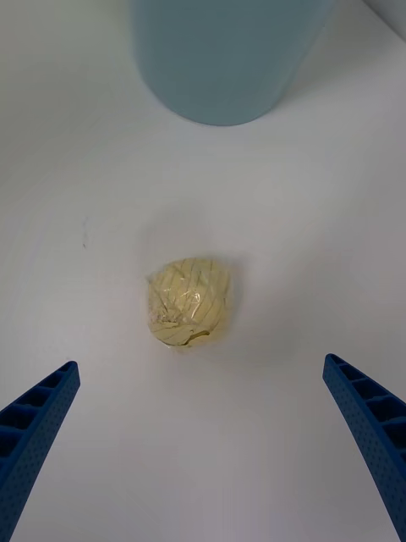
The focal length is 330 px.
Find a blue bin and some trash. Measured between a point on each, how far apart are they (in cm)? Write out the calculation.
Blue bin: at (224, 58), depth ~ 21.2 cm
Trash: at (189, 301), depth ~ 22.3 cm
Difference in the image plane ~ 15.9 cm
Depth difference = 22.3 - 21.2 = 1.1 cm
Distance = sqrt(difference in the image plane**2 + depth difference**2) = sqrt(15.9**2 + 1.1**2) = 15.9 cm
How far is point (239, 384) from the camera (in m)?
0.278
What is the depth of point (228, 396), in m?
0.276
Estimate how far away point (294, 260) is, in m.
0.293
